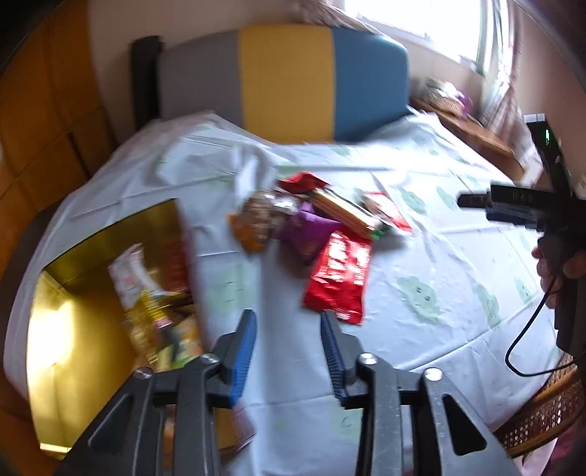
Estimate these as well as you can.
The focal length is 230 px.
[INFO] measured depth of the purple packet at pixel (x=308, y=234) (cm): 22.7
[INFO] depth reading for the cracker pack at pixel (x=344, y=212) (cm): 25.6
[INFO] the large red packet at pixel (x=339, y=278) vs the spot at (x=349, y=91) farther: spot at (x=349, y=91)
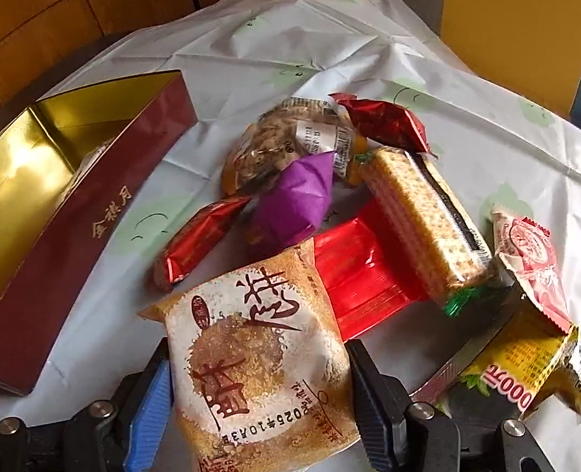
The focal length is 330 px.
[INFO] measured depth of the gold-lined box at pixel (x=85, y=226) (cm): 17.7
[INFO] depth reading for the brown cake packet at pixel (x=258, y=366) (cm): 9.6
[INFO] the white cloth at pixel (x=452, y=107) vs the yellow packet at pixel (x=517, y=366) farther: white cloth
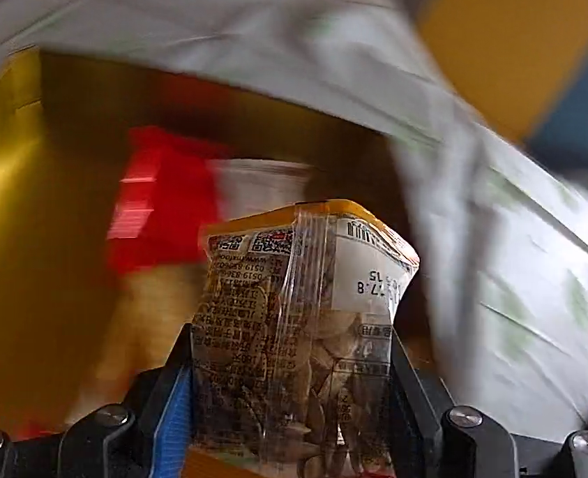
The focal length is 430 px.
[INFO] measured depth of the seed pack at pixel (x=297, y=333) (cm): 10.0
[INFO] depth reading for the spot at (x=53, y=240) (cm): 21.3
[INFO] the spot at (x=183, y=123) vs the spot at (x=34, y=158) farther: spot at (x=183, y=123)
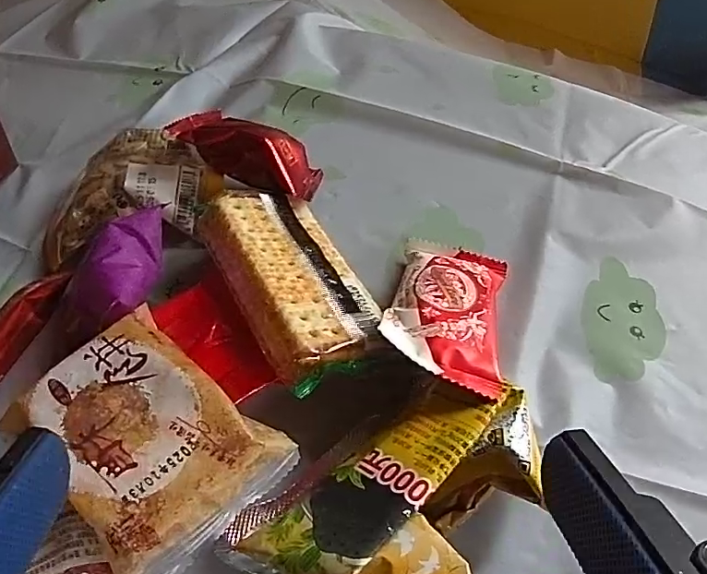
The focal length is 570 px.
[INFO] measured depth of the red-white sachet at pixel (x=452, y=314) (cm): 20.5
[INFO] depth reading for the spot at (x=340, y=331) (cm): 20.3
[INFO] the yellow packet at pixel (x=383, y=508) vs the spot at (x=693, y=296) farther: spot at (x=693, y=296)
